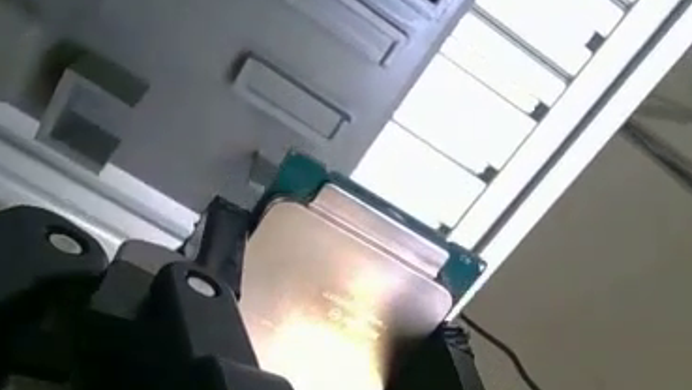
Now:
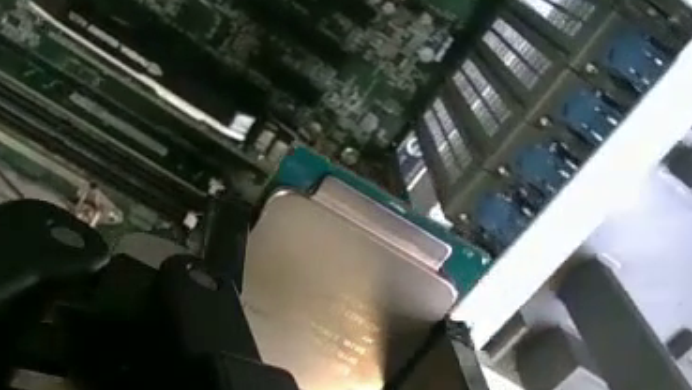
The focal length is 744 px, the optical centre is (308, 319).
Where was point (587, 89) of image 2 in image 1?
out of view
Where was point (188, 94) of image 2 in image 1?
out of view
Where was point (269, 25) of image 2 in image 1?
out of view
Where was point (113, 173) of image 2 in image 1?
out of view
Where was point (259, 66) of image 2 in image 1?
out of view
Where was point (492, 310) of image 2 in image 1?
out of view
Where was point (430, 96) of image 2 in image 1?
out of view
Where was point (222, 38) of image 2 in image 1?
out of view
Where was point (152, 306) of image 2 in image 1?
on the gripper
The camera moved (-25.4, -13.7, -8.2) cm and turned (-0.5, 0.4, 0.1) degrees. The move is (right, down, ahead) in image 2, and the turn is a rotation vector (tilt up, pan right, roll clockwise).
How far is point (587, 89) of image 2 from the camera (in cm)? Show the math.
Match in image 1: out of view, so can't triangulate
Depth by eye ~ 22.7 cm
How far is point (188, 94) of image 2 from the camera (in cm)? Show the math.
Match in image 1: out of view, so can't triangulate
Depth by eye ~ 27.7 cm
